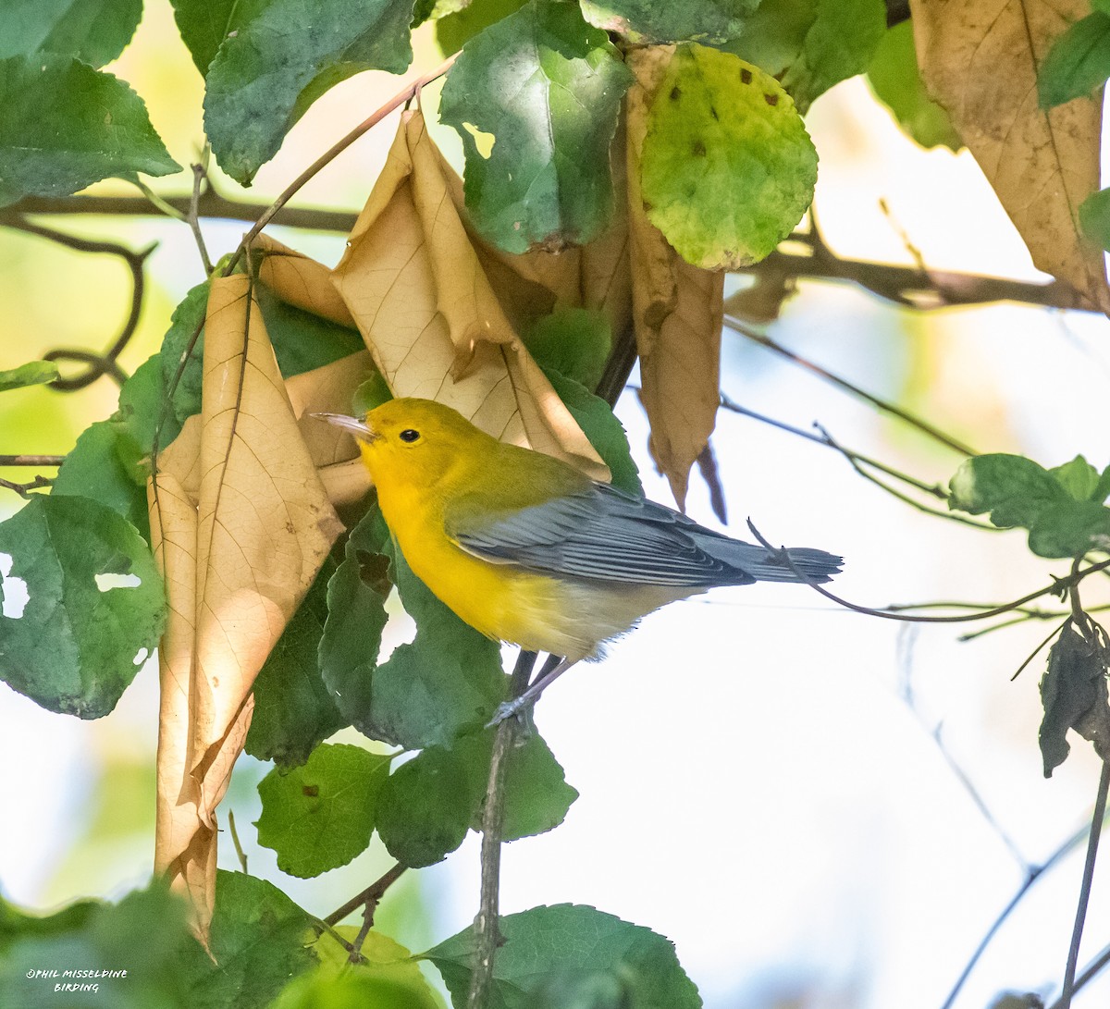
the green leaf seen at [571, 959] distance from lens:
385 mm.
the prothonotary warbler seen at [539, 536] to the point at [457, 552] dist:
26 mm.
relative depth the point at [457, 552] wrt the point at [50, 612]:
126 mm.
